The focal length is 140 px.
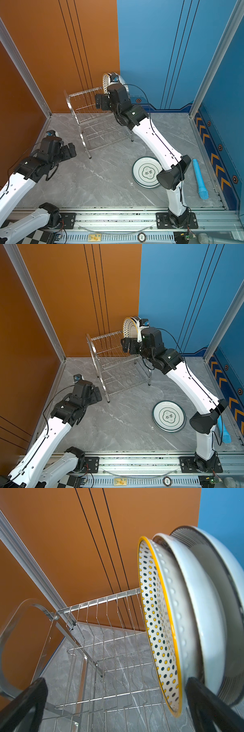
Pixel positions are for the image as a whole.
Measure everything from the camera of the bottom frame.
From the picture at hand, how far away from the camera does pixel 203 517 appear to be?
11.44 inches

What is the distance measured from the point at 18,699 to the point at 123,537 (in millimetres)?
386

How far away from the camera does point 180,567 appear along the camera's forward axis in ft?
0.34

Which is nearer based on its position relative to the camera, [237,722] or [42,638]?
[237,722]

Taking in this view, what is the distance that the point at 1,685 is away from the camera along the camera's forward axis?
17.9 centimetres

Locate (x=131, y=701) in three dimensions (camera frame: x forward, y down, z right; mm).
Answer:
(457, 279, 31)

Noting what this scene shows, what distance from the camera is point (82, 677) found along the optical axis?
0.40 m

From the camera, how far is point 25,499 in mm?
389

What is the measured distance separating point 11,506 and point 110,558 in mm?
357

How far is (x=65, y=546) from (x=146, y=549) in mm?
383

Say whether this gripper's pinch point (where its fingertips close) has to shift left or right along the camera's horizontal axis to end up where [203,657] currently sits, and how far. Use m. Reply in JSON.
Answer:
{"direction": "right", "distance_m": 0.060}

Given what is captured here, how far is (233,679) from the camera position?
0.357 feet

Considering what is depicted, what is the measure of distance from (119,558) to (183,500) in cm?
20.4

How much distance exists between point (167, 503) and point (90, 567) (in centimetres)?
29.9

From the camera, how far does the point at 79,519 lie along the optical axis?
14.96 inches

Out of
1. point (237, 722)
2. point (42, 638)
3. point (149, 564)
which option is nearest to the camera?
point (237, 722)

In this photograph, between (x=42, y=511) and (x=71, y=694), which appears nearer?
(x=42, y=511)

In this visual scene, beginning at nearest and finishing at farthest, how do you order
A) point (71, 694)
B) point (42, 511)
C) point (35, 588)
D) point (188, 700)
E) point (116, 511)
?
point (188, 700) → point (116, 511) → point (42, 511) → point (71, 694) → point (35, 588)

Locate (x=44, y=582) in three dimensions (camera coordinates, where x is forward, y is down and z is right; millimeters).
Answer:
(625, -122, -361)

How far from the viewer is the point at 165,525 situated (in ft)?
1.06

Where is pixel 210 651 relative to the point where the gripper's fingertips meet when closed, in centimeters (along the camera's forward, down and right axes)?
(0.1, -2.2, 6.4)

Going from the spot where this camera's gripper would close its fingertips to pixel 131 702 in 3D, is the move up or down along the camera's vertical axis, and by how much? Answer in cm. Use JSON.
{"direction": "down", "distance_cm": 23.3}

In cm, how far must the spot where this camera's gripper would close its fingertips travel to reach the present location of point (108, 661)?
51.1

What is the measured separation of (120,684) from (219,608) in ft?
1.60

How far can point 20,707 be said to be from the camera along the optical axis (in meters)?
0.07

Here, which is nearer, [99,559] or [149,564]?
[149,564]

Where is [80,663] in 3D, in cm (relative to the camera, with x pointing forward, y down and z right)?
(60.6, 22.1, -18.2)
